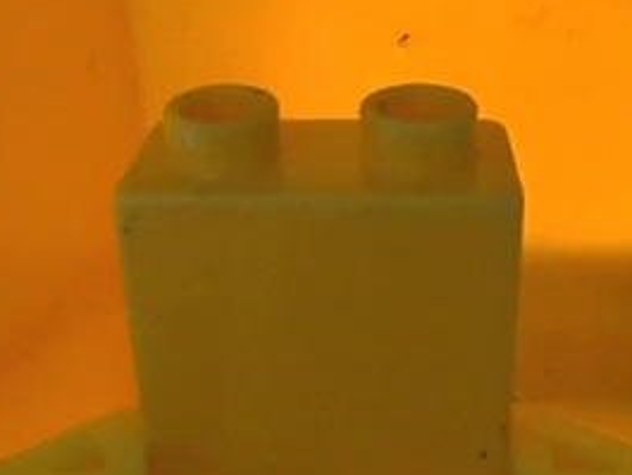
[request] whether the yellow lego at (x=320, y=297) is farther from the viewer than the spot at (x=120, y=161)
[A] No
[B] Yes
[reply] A
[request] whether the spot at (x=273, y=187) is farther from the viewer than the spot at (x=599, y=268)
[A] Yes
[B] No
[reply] B
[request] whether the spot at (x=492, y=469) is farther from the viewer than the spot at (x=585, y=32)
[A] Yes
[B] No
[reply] B
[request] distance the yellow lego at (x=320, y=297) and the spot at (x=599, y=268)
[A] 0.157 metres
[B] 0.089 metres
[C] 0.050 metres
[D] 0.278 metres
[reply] B
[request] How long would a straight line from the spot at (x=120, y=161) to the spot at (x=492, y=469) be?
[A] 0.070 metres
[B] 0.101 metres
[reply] B
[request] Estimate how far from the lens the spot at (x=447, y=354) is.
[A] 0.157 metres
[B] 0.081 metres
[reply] B
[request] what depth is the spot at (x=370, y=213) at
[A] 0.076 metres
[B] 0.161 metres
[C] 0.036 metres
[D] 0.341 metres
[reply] A
